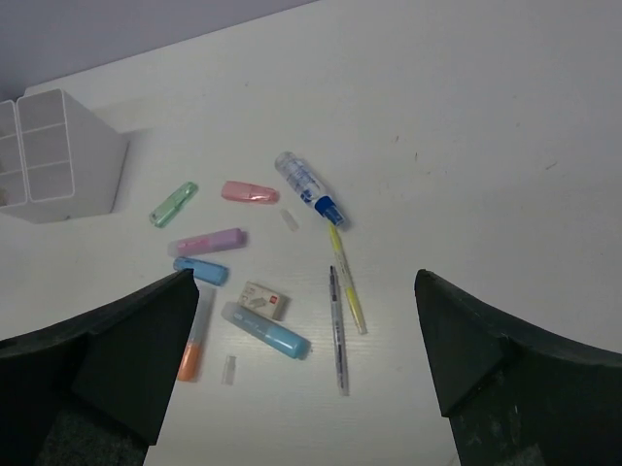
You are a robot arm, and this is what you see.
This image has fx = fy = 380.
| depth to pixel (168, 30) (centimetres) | 70 |
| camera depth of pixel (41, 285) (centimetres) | 62 |
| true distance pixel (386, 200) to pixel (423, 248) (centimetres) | 8 |
